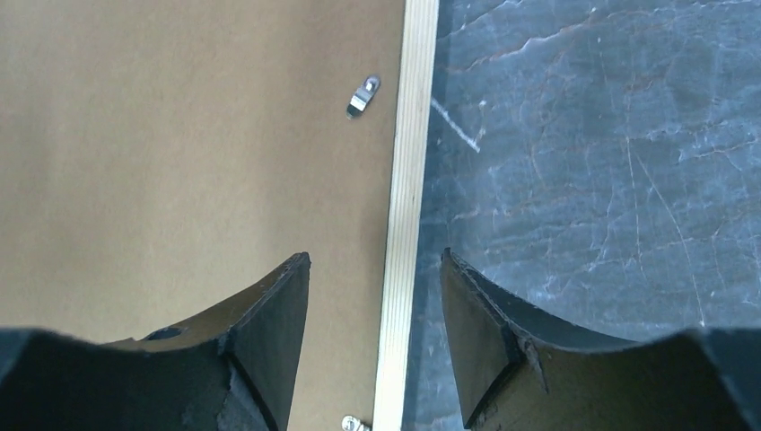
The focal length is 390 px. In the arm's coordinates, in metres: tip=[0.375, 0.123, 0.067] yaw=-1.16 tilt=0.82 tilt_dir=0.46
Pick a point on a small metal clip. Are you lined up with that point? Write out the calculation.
Small metal clip: pixel (365, 92)
Where the gripper would land if lowered vertically: (380, 241)
Offset right in the picture ~ -0.008 m
Offset up in the picture ~ 0.076 m
Picture right, in the arm's axes = (cos(yaw), sin(yaw)) = (cos(-1.16), sin(-1.16)) = (0.399, -0.917)
Picture up, in the arm's axes = (-sin(yaw), cos(yaw)) = (0.917, 0.399)
Move = offset right * picture right + offset up * picture up = -0.008 * (0.399, -0.917) + 0.076 * (0.917, 0.399) = (0.067, 0.038) m
Goal = tip + move = (0.375, 0.123) + (0.067, 0.038) = (0.442, 0.161) m
Length of the move = sqrt(0.067**2 + 0.038**2) = 0.077 m
Lined up (within 0.02 m)? 0.077 >= 0.02, so no
